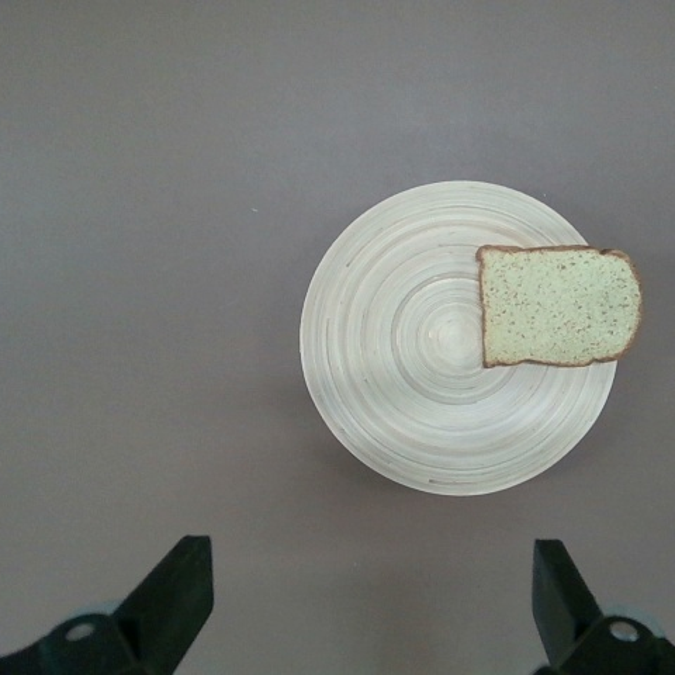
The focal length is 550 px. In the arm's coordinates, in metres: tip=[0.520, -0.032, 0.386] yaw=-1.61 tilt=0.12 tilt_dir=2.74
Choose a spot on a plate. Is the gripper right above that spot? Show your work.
Plate: at (402, 390)
Where the gripper would land: (414, 330)
Offset right in the picture ≈ -0.013 m
Offset up in the picture ≈ -0.060 m
Picture right, in the arm's axes = (cos(yaw), sin(yaw)) = (cos(-1.61), sin(-1.61)) = (-0.039, -0.999)
Picture up, in the arm's axes = (-sin(yaw), cos(yaw)) = (0.999, -0.039)
Move = offset right × picture right + offset up × picture up = -0.013 × (-0.039, -0.999) + (-0.060) × (0.999, -0.039) = (-0.059, 0.015) m
Target = tip + move = (0.520, -0.032) + (-0.059, 0.015) = (0.461, -0.017) m
Length of the move = √((-0.059)² + 0.015²) = 0.061 m
Lined up (within 0.02 m)? 0.061 ≥ 0.02, so no
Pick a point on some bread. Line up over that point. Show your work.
Bread: at (563, 305)
Where the gripper would land: (414, 330)
Offset right in the picture ≈ 0.135 m
Offset up in the picture ≈ 0.028 m
Picture right, in the arm's axes = (cos(yaw), sin(yaw)) = (cos(-1.61), sin(-1.61)) = (-0.039, -0.999)
Picture up, in the arm's axes = (-sin(yaw), cos(yaw)) = (0.999, -0.039)
Move = offset right × picture right + offset up × picture up = 0.135 × (-0.039, -0.999) + 0.028 × (0.999, -0.039) = (0.023, -0.136) m
Target = tip + move = (0.520, -0.032) + (0.023, -0.136) = (0.543, -0.168) m
Length of the move = √(0.023² + (-0.136)²) = 0.138 m
Lined up before moving (within 0.02 m)? 0.138 ≥ 0.02, so no
